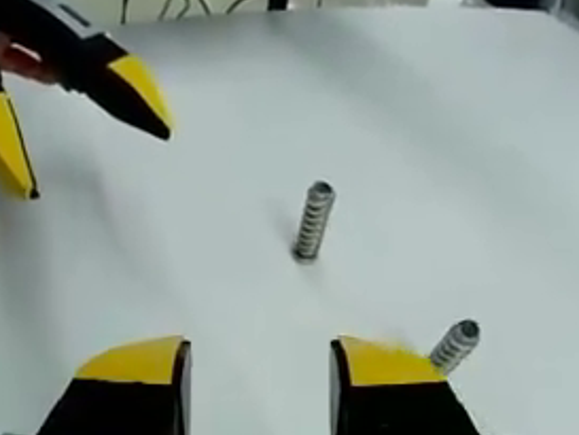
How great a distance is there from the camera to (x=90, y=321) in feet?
0.745

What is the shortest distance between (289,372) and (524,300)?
17.4cm

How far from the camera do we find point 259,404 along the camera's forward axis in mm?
213

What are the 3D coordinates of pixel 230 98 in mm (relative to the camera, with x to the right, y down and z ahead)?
(-56, -113, 414)

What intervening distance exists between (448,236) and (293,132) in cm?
16.1

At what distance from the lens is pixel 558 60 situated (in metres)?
0.684

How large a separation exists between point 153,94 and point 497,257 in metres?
0.262

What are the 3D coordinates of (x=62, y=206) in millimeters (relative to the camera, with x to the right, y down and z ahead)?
(-156, -3, 283)

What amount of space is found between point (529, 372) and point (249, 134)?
286mm

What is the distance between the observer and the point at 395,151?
389mm

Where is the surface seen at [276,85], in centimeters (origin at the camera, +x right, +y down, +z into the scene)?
(-1.2, -13.4, 44.5)

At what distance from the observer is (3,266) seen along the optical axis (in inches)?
9.35

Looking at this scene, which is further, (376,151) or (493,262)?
(376,151)

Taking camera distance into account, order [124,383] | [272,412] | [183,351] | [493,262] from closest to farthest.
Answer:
1. [124,383]
2. [183,351]
3. [272,412]
4. [493,262]

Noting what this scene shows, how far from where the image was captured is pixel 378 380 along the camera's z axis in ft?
0.300

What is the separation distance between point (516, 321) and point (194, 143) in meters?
0.279

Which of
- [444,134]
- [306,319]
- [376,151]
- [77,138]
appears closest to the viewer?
[306,319]

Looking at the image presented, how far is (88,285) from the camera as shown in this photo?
0.798ft

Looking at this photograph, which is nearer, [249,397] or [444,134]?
[249,397]

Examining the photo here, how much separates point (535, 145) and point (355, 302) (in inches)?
12.31

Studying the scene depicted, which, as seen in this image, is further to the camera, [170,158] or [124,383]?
[170,158]

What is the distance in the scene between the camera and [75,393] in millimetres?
80

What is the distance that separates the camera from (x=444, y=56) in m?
0.578
